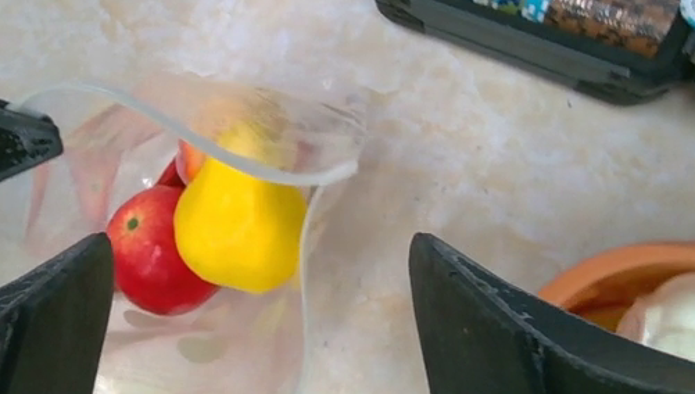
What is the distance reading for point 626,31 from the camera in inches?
14.73

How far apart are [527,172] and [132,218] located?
26.4cm

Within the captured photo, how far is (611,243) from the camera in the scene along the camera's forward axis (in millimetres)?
408

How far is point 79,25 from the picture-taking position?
51.7 centimetres

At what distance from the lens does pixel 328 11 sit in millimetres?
480

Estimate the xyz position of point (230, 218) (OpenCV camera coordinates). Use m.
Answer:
(-0.059, 0.011, 0.299)

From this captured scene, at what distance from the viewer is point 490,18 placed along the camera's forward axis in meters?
0.400

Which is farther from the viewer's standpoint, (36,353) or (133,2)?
(133,2)

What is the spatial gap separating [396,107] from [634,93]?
155 millimetres

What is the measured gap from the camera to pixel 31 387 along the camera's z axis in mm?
93

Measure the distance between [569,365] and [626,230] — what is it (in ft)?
1.190

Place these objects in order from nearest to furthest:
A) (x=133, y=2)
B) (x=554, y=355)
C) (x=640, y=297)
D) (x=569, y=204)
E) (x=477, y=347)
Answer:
(x=554, y=355) → (x=477, y=347) → (x=640, y=297) → (x=569, y=204) → (x=133, y=2)

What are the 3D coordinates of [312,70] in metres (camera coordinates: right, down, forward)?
(-0.028, -0.100, 0.469)

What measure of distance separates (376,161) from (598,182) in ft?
0.485

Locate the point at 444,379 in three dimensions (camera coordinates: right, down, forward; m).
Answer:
(0.019, 0.036, 0.126)

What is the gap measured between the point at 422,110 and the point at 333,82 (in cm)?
7.2

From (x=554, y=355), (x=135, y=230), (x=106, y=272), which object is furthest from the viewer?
(x=135, y=230)

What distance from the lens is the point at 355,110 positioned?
1.499ft

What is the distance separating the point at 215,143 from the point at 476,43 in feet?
0.772

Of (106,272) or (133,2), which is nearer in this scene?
(106,272)

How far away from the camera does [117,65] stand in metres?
0.500

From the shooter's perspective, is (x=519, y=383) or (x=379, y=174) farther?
(x=379, y=174)

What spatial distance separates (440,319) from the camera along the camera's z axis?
0.419ft
